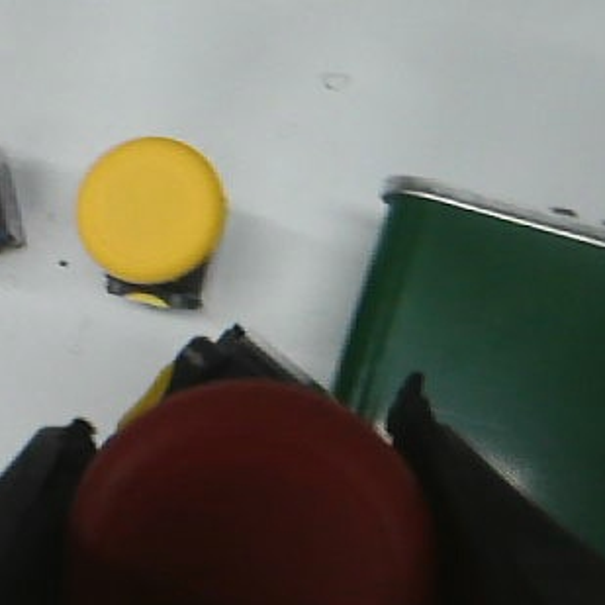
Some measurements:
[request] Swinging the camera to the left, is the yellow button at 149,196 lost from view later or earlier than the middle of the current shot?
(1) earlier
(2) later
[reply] 2
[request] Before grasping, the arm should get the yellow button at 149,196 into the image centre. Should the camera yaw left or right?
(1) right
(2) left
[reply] 2
